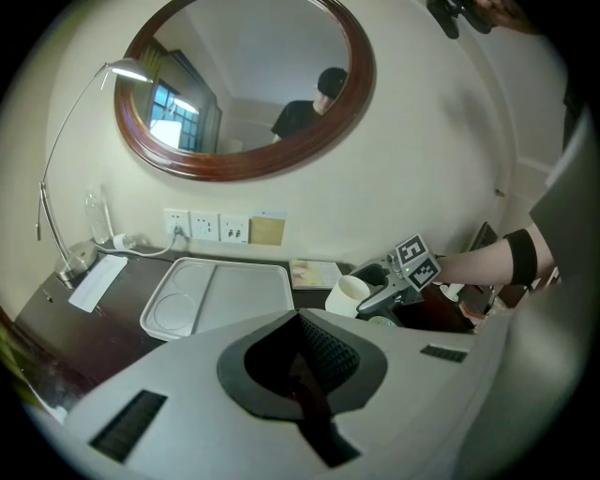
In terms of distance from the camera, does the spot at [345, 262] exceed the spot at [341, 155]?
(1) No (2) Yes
2
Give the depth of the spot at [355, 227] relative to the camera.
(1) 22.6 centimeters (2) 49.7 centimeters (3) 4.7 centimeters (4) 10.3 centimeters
2
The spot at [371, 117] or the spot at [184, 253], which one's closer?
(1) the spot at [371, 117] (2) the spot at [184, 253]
1
